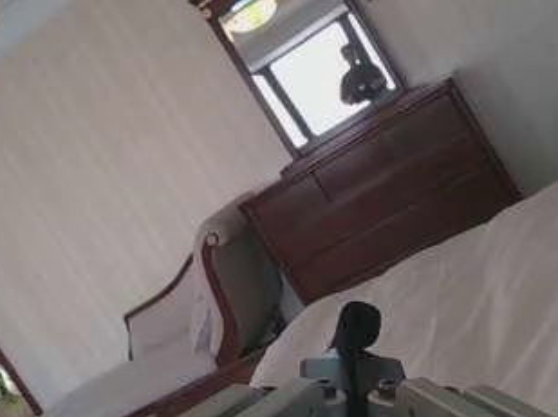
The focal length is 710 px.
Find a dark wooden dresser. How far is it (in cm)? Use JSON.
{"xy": [412, 176], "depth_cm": 319.4}
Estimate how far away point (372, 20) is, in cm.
354.6
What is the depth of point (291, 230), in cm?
338.4
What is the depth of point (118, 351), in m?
4.33
